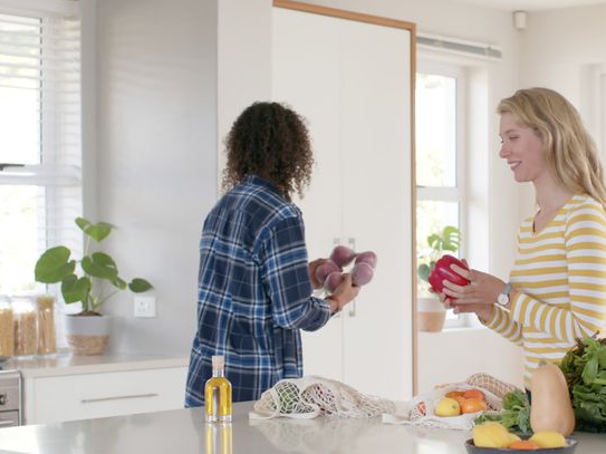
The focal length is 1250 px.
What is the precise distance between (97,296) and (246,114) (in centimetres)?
190

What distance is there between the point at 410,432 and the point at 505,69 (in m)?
4.97

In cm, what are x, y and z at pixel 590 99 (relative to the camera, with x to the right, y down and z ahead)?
(165, -73, 712)

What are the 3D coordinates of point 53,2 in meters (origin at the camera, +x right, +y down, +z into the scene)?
(-0.98, -0.88, 5.02)

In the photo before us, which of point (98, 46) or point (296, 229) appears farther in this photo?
point (98, 46)

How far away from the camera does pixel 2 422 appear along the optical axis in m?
4.10

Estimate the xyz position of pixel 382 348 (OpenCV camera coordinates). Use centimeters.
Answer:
(38, 58, 595)

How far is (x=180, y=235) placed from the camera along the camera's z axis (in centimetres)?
472

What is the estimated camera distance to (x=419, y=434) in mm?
2325

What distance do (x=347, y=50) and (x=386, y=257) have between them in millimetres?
996

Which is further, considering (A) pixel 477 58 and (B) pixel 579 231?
(A) pixel 477 58

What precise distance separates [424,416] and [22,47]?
3.05 m

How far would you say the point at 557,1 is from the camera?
686cm

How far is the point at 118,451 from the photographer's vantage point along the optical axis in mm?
2214

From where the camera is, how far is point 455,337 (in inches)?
262

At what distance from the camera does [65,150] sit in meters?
5.09

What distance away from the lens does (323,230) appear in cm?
567

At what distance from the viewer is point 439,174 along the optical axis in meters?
6.87

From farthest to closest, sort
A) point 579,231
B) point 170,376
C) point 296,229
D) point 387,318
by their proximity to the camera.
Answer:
point 387,318 → point 170,376 → point 296,229 → point 579,231

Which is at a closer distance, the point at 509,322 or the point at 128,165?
the point at 509,322

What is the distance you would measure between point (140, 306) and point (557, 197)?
2.42 m

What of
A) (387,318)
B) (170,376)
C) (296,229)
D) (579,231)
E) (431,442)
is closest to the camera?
(431,442)

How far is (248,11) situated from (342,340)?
68.4 inches
